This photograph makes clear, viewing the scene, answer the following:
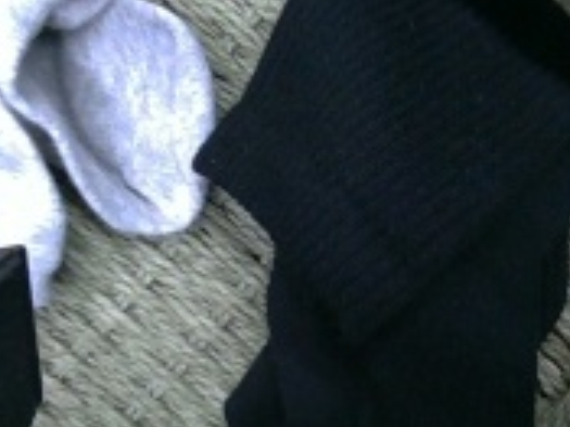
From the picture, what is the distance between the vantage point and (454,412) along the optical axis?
16.9 cm

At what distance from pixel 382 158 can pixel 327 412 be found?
6.5 cm

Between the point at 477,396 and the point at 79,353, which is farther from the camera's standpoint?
the point at 79,353

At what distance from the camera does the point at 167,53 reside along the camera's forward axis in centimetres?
19.5

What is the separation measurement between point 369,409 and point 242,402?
0.042m

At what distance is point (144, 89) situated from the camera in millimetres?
197

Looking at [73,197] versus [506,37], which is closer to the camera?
[506,37]

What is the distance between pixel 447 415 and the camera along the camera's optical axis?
0.169 m

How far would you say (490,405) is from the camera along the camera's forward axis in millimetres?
169

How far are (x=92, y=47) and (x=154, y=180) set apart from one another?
0.040 meters

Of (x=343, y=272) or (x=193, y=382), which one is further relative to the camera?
(x=193, y=382)

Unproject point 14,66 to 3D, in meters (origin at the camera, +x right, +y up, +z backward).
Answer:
(-0.060, 0.033, -0.160)

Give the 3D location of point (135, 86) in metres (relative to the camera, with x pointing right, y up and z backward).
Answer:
(-0.041, 0.035, -0.198)

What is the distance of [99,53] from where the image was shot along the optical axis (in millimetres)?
197

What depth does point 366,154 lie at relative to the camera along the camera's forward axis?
0.173 m

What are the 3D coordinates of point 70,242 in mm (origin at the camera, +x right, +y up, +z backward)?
(-63, -9, -208)

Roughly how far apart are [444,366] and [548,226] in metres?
0.046

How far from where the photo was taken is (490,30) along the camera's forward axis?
7.28 inches

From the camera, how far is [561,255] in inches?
7.74

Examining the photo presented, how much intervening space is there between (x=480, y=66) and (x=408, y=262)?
55mm

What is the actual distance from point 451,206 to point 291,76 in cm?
5.3
